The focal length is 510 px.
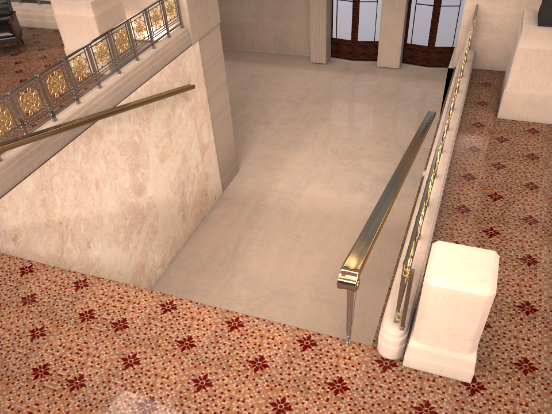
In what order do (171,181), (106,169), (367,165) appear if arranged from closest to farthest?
(106,169) → (171,181) → (367,165)

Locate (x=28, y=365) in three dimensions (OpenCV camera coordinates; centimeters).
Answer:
(-177, 112, 351)

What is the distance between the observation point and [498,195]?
477cm

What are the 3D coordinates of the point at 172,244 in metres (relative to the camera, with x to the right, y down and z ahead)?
(-1.77, 0.64, 8.67)

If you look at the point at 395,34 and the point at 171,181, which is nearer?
the point at 171,181

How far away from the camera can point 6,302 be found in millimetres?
4029

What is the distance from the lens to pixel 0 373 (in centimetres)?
346

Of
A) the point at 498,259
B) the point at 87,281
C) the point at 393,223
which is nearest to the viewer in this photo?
the point at 498,259

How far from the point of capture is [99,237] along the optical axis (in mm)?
6780

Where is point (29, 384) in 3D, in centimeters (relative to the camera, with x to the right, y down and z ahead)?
(-170, 122, 338)

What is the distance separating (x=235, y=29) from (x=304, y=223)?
8898 mm

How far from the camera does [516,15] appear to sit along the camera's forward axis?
651cm

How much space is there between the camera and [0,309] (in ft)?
13.0

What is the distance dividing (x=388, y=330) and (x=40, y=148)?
4357mm

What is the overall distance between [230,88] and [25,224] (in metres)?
9.36

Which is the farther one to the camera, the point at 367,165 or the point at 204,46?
the point at 367,165

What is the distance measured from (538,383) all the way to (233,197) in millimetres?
7560

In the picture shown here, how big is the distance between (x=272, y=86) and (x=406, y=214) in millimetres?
6312

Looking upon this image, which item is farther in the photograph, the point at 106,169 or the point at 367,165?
the point at 367,165

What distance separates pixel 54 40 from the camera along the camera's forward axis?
8891mm

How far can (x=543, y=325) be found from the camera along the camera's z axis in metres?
3.53

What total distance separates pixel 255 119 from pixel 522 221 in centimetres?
893

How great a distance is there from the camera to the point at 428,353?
3.17m
